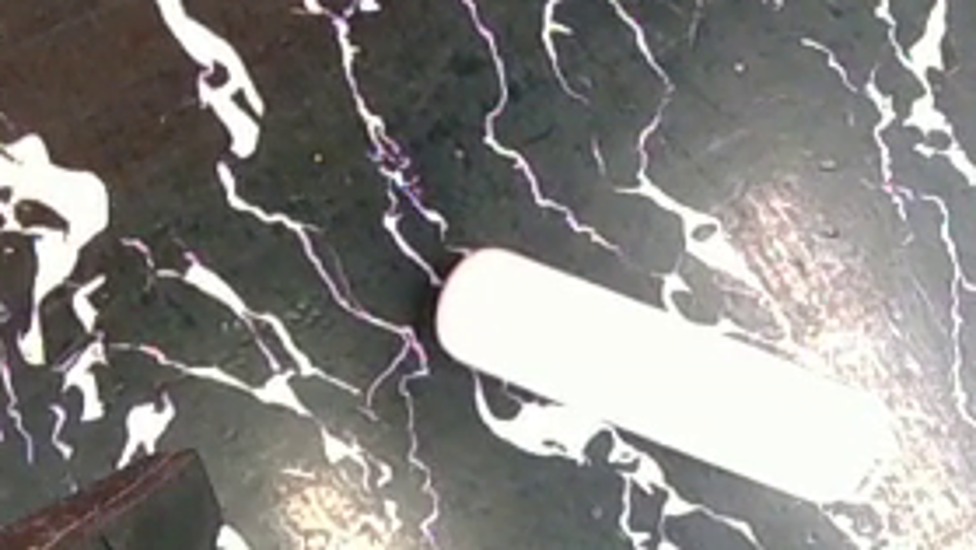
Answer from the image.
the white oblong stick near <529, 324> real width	0.026 m
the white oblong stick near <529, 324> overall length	0.106 m
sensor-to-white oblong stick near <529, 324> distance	0.310 m
